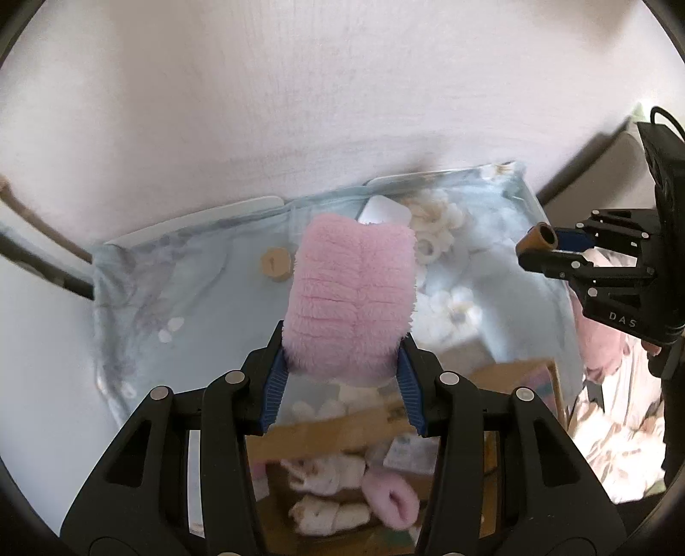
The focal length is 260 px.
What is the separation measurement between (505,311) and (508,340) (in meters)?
0.040

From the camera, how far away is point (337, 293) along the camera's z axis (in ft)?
0.364

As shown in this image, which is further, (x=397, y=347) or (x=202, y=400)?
(x=397, y=347)

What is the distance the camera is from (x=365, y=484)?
24.0cm

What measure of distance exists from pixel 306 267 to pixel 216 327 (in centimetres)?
23.2

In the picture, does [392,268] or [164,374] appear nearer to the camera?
[392,268]

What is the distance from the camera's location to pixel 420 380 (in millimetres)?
81

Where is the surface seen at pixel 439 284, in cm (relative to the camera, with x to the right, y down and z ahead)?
(12.2, 0.2, 31.2)

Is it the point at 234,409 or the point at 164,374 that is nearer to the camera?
the point at 234,409

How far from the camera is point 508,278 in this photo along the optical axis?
1.049 ft

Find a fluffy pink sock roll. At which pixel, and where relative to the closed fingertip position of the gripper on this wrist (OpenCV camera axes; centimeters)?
(351, 299), offset (0.4, -2.8, -1.9)

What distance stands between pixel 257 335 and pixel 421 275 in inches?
8.26

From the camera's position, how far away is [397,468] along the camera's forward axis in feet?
0.814

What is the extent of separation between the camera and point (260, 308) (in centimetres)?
30.6

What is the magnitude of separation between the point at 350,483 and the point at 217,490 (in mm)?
277

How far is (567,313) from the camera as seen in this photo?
30.6 centimetres

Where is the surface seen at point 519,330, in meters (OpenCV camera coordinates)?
(0.244, 0.065, 0.299)

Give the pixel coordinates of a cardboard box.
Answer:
[342, 432]

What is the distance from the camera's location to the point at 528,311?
1.012 feet
